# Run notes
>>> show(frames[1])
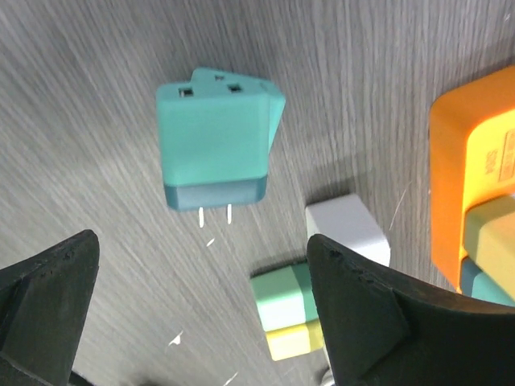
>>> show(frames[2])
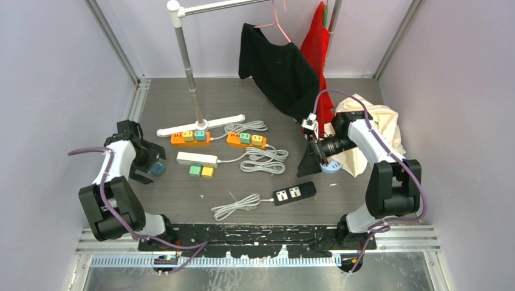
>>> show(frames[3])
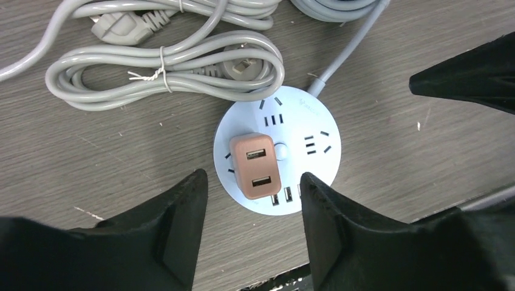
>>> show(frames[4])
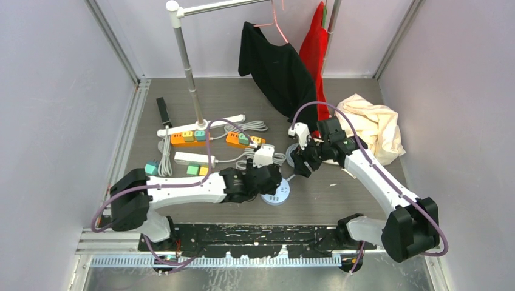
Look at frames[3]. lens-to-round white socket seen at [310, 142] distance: 21.9 cm
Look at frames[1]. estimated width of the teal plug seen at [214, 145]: 4.1 cm
